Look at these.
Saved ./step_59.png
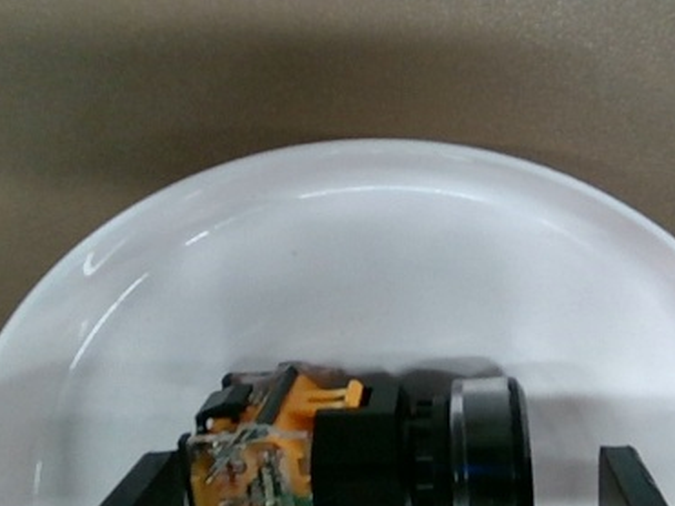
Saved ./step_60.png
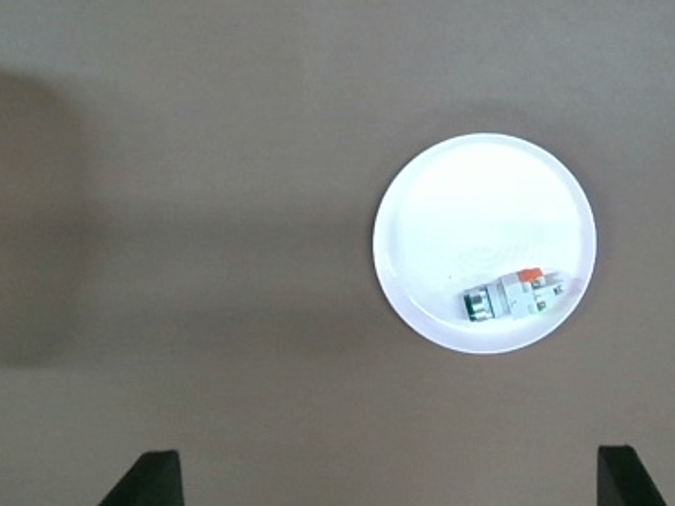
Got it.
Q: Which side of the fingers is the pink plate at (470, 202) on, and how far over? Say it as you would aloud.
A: right: forty-three millimetres
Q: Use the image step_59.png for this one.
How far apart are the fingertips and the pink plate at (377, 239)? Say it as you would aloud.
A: fifty-five millimetres
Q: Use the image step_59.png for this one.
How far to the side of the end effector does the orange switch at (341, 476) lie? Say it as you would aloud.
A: left: eight millimetres
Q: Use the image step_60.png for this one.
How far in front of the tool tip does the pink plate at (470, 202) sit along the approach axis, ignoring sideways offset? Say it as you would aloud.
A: four hundred thirty-four millimetres
